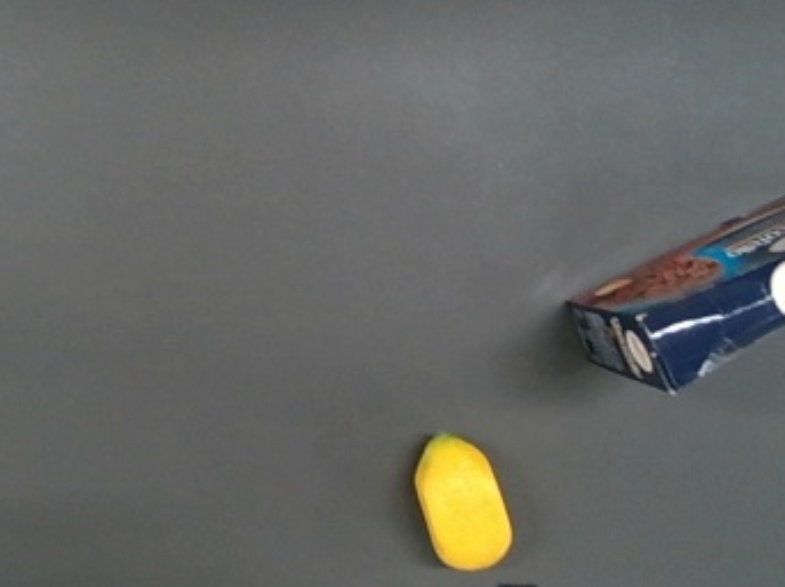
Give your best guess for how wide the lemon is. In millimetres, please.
48
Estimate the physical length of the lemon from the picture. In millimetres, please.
82
